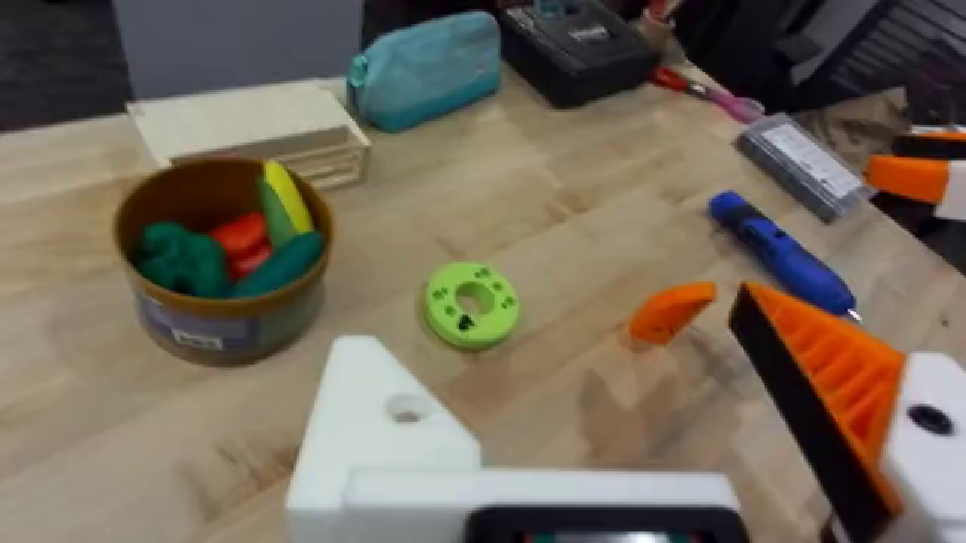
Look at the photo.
dist the blue screwdriver @ (784, 255) to the bucket @ (221, 272): 0.611 m
